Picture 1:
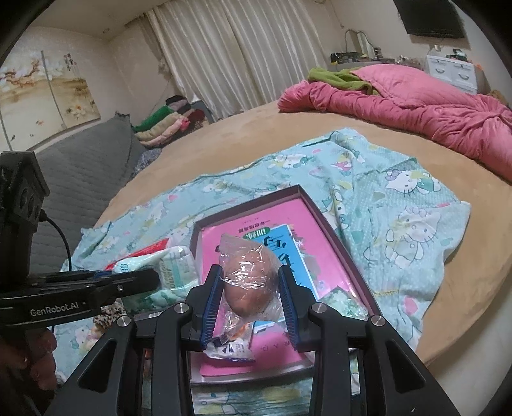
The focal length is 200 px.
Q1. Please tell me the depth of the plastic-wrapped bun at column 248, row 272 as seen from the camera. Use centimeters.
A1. The plastic-wrapped bun at column 248, row 272 sits about 11.1 cm away.

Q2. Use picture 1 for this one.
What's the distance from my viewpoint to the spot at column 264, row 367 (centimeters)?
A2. About 17.3 cm.

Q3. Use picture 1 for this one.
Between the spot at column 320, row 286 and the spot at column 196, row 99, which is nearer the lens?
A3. The spot at column 320, row 286 sits closer.

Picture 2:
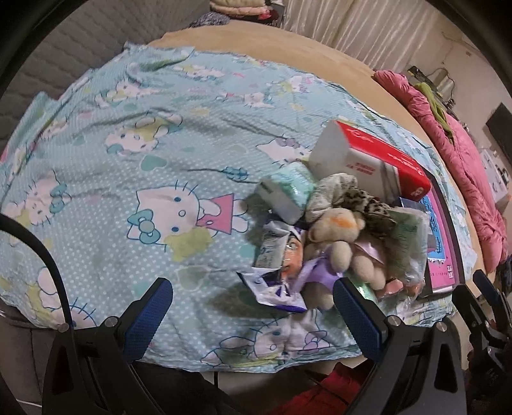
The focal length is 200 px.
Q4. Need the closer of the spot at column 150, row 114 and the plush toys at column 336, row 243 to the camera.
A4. The plush toys at column 336, row 243, by the look of it.

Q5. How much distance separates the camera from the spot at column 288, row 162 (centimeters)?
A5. The camera is 26.3 cm from the spot at column 288, row 162.

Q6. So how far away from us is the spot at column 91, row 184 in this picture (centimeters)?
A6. Maybe 16.2 cm.

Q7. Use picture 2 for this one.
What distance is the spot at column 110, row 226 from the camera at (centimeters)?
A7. About 15.5 cm.

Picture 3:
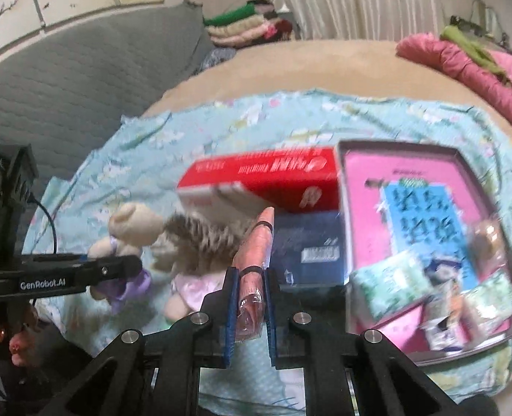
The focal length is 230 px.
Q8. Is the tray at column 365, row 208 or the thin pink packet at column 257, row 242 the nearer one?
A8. The thin pink packet is closest.

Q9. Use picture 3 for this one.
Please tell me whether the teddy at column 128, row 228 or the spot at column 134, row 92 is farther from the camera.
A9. The spot at column 134, row 92, by depth.

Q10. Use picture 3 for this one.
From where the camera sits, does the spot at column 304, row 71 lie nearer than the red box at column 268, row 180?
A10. nope

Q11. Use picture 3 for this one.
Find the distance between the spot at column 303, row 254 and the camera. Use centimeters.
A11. Its depth is about 18.4 cm.

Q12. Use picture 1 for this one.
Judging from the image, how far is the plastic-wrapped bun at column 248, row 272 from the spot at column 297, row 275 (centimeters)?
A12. Best guess: 16.7 cm.

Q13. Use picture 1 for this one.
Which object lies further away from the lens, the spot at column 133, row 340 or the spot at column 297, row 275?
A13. the spot at column 297, row 275

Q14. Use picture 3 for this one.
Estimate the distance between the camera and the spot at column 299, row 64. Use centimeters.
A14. Estimated at 81.9 cm.

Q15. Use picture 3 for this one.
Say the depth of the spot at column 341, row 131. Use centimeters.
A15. 41.1 cm or so.

